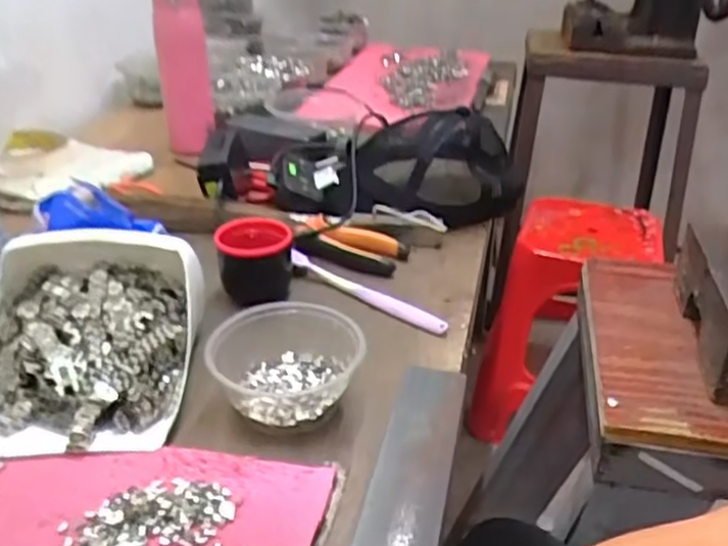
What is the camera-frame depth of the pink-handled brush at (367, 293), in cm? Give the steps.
Opposite edges: (290, 256), (446, 332)
Physical span across the view ~ 15.9 cm
Span in the image = sqrt((446 - 290)**2 + (332 - 256)**2) = 174 px
Focal length ~ 680 px
Depth = focal length * physical span / span in the image = 680 * 15.9 / 174 = 62.1 cm
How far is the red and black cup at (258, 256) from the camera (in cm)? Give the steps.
Opposite edges: (252, 216), (252, 306)
Physical span across the view ~ 8.0 cm
Span in the image = 306 - 216 = 90 px
Depth = focal length * physical span / span in the image = 680 * 8.0 / 90 = 60.4 cm
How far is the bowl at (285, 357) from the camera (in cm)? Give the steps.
Opposite edges: (203, 354), (366, 354)
Physical span across the view ~ 11.8 cm
Span in the image = 366 - 203 = 163 px
Depth = focal length * physical span / span in the image = 680 * 11.8 / 163 = 49.2 cm
